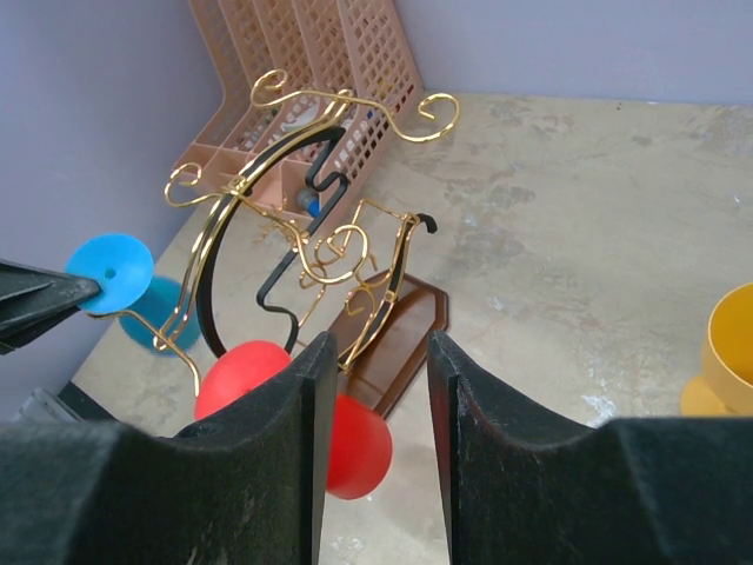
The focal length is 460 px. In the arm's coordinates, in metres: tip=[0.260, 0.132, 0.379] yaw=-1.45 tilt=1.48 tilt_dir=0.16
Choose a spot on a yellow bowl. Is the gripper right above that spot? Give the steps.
Yellow bowl: at (720, 391)
Going straight down, the gripper lands at: (528, 502)
Offset right in the image ≈ 0.152 m
Offset up in the image ≈ 0.044 m
Image right, in the arm's axes = (cos(yaw), sin(yaw)) = (cos(-1.45), sin(-1.45)) = (0.121, -0.993)
Image up, in the arm's axes = (-sin(yaw), cos(yaw)) = (0.993, 0.121)
Move = offset right × image right + offset up × image up = 0.152 × (0.121, -0.993) + 0.044 × (0.993, 0.121) = (0.062, -0.146) m
Goal = tip + move = (0.260, 0.132) + (0.062, -0.146) = (0.322, -0.014) m
Distance to move = √(0.062² + (-0.146)²) = 0.159 m
Lined up (within 0.02 m)? 0.159 ≥ 0.02, so no
